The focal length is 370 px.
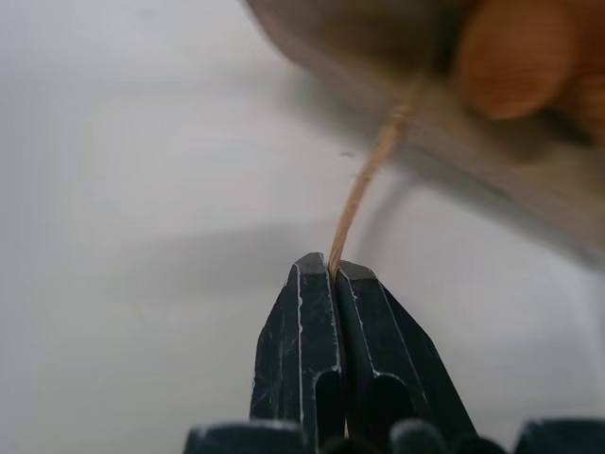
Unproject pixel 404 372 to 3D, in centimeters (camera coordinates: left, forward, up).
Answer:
(-1.7, 6.1, -2.4)

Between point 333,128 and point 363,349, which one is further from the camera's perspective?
point 333,128

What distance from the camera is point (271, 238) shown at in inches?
4.34

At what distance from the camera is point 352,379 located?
0.066 meters

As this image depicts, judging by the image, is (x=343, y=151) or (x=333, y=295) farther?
(x=343, y=151)

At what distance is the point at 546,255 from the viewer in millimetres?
122

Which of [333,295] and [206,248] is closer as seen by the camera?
[333,295]

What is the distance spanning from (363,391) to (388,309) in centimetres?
1.6

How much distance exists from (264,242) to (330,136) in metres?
0.044

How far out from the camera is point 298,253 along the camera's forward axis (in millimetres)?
108

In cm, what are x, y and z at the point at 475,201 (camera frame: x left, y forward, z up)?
(-6.0, 12.5, 0.8)

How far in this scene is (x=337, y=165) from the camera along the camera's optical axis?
0.401ft

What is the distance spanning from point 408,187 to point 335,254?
0.036 m

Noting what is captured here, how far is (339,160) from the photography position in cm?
12.3

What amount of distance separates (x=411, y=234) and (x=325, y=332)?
0.061 meters

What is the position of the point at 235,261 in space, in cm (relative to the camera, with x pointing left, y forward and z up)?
(1.8, 10.7, -1.0)

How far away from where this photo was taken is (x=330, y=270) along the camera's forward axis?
0.087 m

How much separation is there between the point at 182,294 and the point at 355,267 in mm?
49

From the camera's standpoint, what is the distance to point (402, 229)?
0.116 m

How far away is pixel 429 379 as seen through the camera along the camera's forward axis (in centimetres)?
6.1
